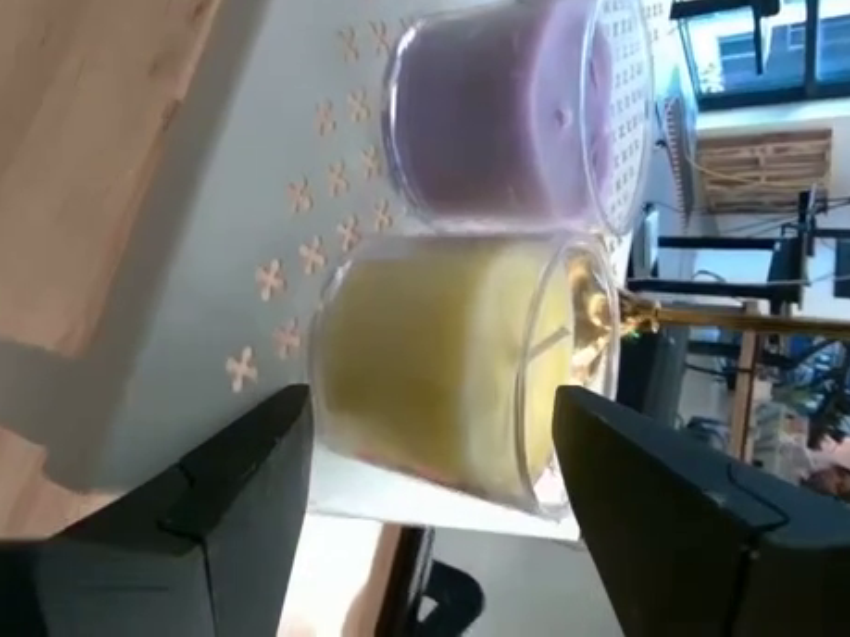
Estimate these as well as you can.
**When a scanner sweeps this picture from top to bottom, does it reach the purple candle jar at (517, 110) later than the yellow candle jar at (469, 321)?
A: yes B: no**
B

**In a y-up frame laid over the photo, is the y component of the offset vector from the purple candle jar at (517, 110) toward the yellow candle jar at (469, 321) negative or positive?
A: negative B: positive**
A

